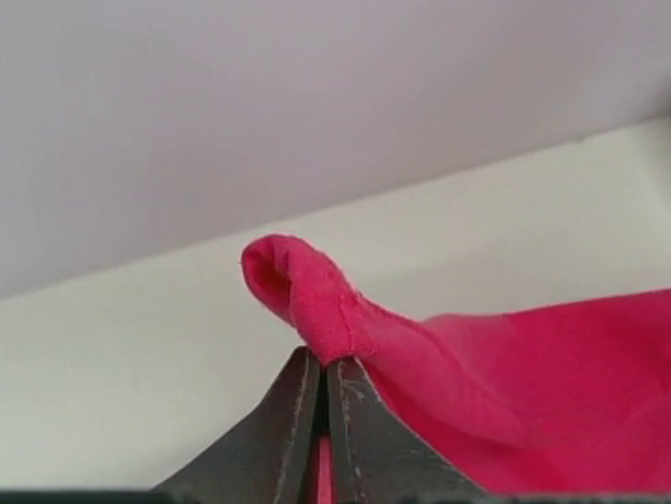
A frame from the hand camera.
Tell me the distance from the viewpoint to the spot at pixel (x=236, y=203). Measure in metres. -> 0.617 m
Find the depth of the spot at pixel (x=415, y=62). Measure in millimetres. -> 536 mm
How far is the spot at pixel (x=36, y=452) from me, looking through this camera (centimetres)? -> 56.6 cm
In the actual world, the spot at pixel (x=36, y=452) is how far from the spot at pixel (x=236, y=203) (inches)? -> 10.1 in
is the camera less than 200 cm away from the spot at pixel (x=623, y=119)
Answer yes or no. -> yes
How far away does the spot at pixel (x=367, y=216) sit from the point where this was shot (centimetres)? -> 66.9 cm
